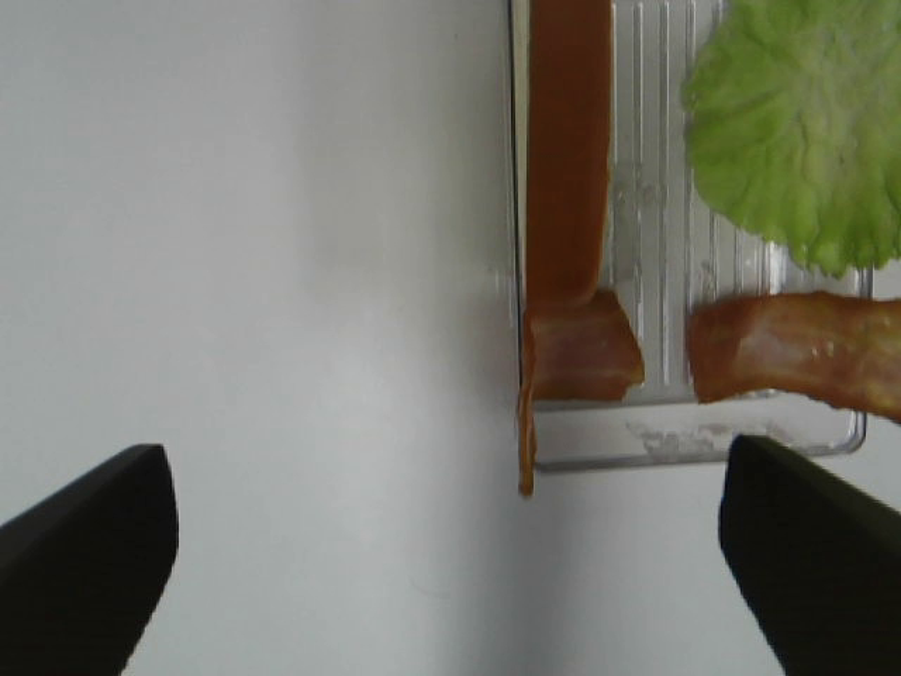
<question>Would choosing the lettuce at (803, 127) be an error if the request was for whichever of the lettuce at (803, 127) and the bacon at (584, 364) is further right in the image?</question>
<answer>no</answer>
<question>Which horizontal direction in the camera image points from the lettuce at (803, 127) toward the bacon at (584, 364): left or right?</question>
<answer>left</answer>
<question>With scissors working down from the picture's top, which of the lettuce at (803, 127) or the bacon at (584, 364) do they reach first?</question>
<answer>the lettuce</answer>
